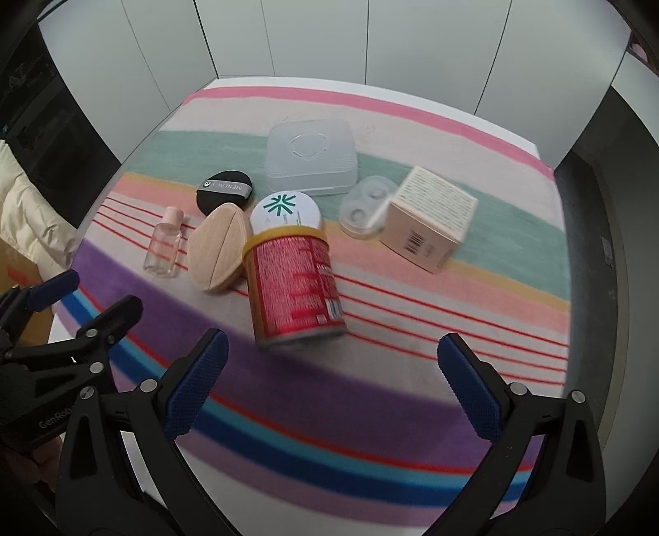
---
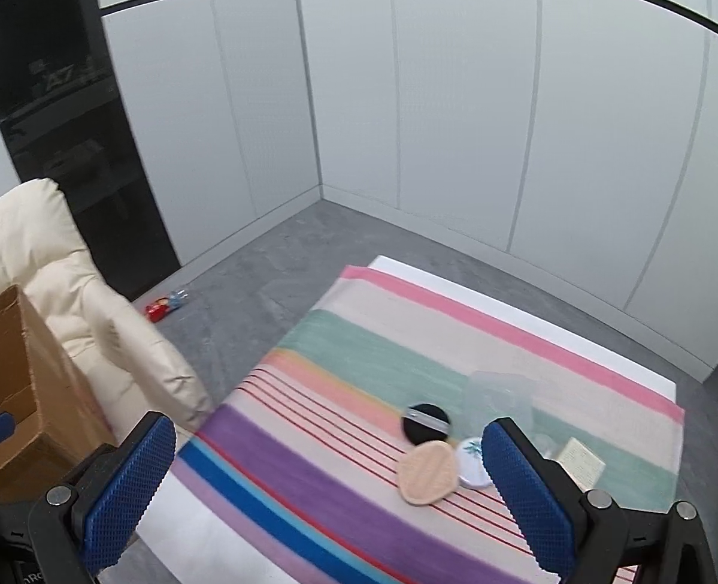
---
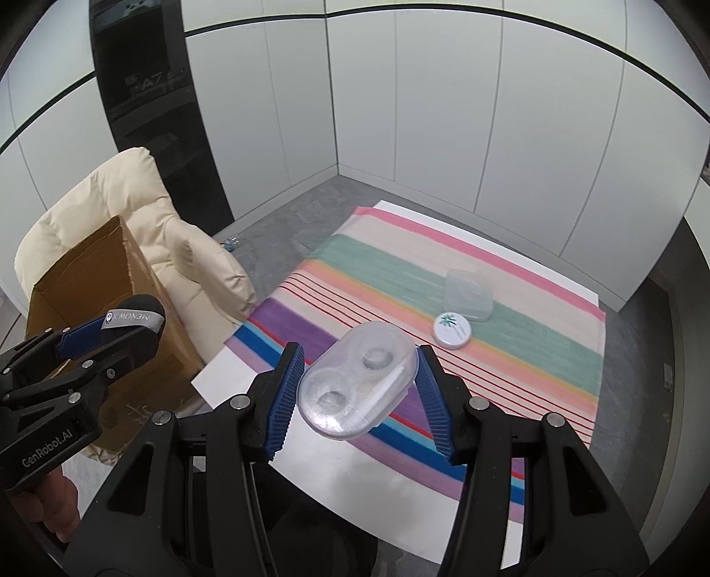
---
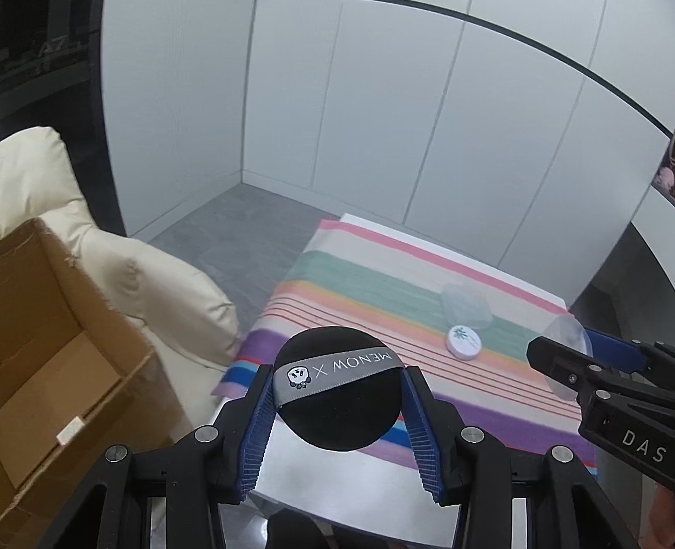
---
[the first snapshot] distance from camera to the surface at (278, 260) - 135 millimeters
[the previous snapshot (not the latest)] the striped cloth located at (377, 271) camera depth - 472 millimeters
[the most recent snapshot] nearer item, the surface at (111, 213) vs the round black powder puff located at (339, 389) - The round black powder puff located at (339, 389)
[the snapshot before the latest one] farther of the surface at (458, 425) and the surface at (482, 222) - The surface at (482, 222)
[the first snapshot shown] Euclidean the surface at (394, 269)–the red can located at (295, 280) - 86 millimeters
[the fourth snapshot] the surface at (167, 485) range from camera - 51 millimeters
